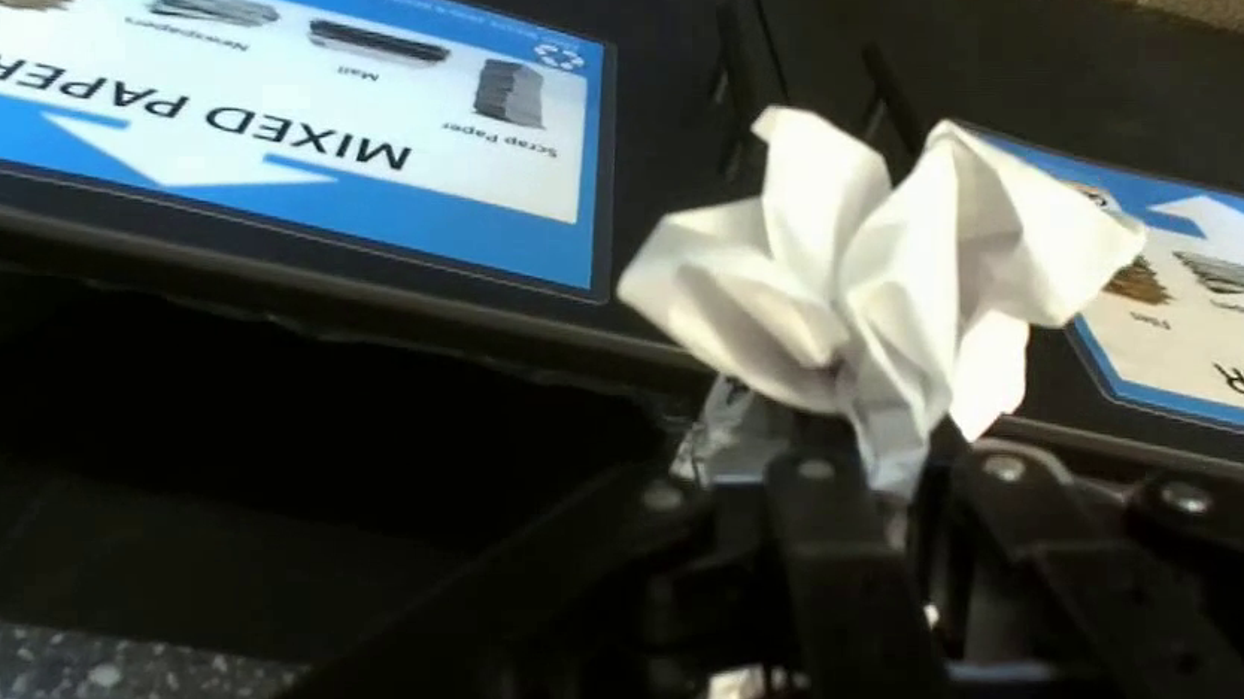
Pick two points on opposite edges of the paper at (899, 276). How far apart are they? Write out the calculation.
Real span ≈ 4.5 cm
Edge pixels: (764, 176), (1025, 370)
Span in the image = √((1025 - 764)² + (370 - 176)²) = 325 px
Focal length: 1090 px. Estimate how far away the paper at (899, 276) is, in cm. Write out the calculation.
Distance from the camera = focal length × real span / span in the image = 1090 × 4.5 / 325 = 15.1 cm
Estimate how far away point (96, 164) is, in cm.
34.6
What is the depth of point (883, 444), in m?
0.140
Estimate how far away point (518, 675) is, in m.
0.094
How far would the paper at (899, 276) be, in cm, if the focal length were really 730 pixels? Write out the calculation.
Distance from the camera = focal length × real span / span in the image = 730 × 4.5 / 325 = 10.1 cm
